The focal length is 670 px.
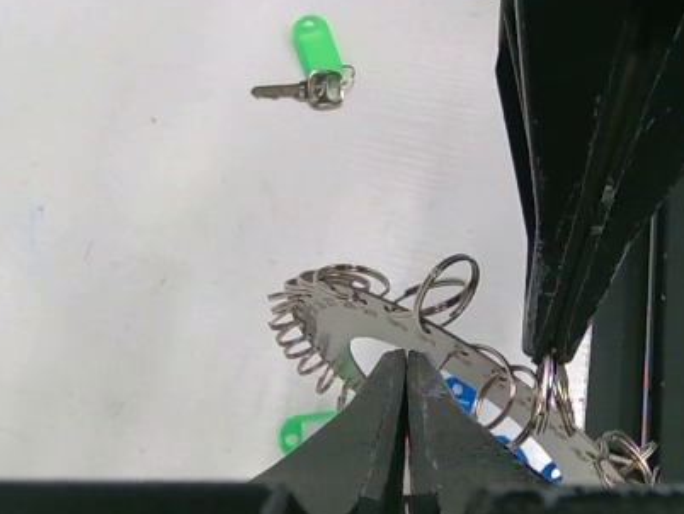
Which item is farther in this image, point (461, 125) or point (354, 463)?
point (461, 125)

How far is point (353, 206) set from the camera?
1.211 feet

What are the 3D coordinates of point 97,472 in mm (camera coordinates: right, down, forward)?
(-111, 99, 313)

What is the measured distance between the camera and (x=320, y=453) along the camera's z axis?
8.9cm

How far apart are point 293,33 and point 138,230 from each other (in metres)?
0.151

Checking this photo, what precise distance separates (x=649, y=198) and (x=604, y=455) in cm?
8.2

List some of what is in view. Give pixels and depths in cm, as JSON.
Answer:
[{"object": "green-headed key", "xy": [312, 50], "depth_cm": 40.3}, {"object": "plate", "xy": [358, 315], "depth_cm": 19.8}]

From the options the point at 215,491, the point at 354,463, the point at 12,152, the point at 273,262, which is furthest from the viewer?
the point at 12,152

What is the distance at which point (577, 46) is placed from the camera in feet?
0.356

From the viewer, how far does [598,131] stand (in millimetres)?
118

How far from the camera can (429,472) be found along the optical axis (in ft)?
0.266

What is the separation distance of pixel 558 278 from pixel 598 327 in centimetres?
22.8

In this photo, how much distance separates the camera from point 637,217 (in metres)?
0.126

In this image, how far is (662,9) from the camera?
0.101m

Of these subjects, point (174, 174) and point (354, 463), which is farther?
point (174, 174)

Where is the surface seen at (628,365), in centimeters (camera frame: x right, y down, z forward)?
(15.2, 5.7, 33.7)

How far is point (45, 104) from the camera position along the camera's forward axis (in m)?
0.396
